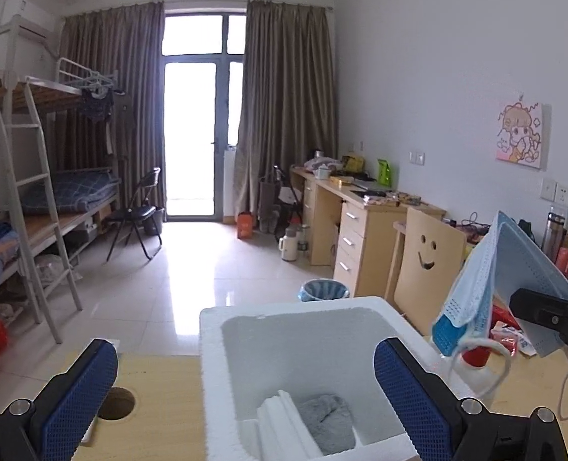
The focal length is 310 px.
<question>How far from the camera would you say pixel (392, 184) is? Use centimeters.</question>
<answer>Its depth is about 235.7 centimeters.</answer>
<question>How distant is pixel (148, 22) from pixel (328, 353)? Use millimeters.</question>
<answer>Just about 3867 millimeters.</answer>
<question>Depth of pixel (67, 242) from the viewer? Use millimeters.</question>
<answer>Roughly 2306 millimeters.</answer>
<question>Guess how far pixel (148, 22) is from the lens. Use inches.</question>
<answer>It's 108.0 inches away.</answer>
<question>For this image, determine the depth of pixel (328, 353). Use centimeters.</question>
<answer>The camera is 27.9 centimeters from pixel (328, 353).</answer>
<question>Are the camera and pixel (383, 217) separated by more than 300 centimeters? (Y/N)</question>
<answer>N.</answer>
